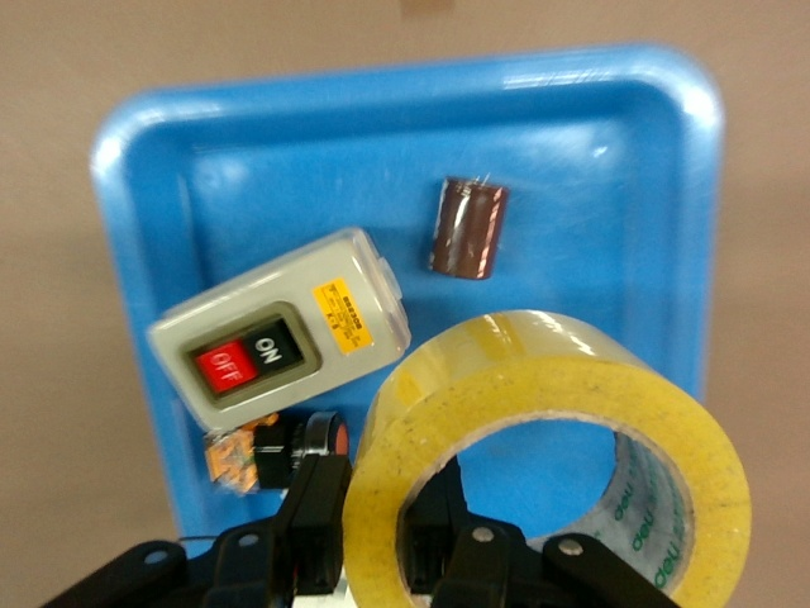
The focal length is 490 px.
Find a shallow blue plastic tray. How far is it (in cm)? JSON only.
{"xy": [595, 139], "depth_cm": 22.5}
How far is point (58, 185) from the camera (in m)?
0.24
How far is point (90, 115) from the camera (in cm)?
23.1
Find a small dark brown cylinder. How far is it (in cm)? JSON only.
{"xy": [466, 229], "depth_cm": 21.5}
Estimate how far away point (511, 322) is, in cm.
13.3
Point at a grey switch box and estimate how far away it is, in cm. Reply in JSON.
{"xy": [280, 336], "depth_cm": 20.0}
